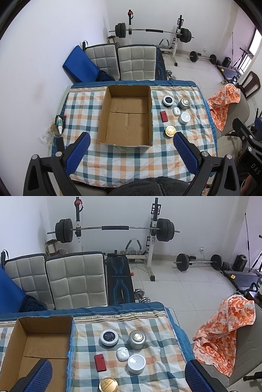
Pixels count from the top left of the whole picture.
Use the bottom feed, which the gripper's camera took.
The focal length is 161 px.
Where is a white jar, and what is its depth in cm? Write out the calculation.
Location: (136, 364)
Edges: (126, 364), (146, 364)
Size in pixels = 146 − 126 = 20 px
Real size ≈ 6.9 cm
Distance = focal length × real size / size in pixels = 161 × 6.9 / 20 = 55.5 cm
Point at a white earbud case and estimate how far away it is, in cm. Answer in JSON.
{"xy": [122, 353], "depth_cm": 61.7}
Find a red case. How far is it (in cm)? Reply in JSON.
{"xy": [100, 363], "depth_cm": 59.2}
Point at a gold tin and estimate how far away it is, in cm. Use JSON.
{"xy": [108, 386], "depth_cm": 51.5}
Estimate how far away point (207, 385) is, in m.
0.078
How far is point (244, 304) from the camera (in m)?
0.740
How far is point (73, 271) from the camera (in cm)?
101.5
